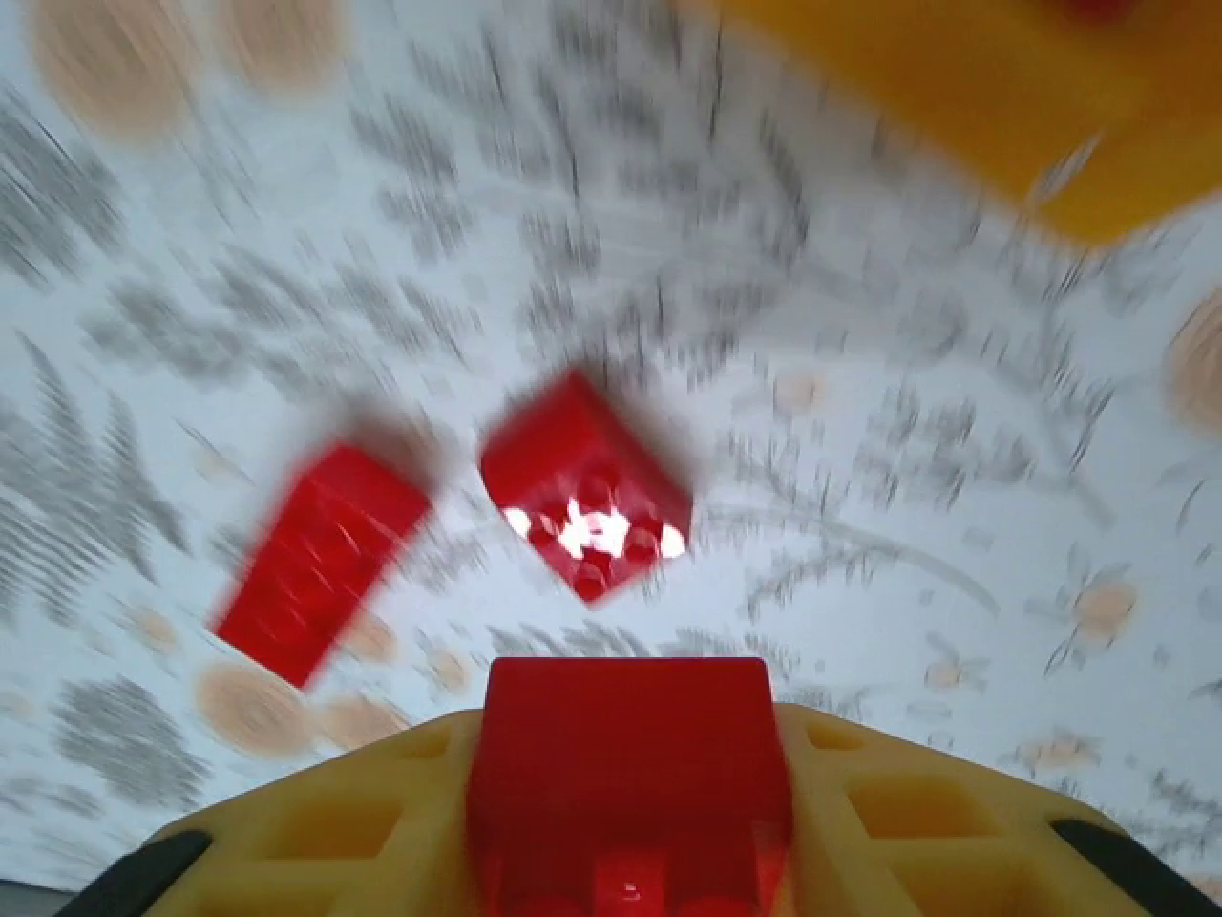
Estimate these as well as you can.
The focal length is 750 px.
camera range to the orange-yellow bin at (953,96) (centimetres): 11.4
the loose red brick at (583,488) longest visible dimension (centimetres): 5.2
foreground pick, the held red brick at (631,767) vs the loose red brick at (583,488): held red brick
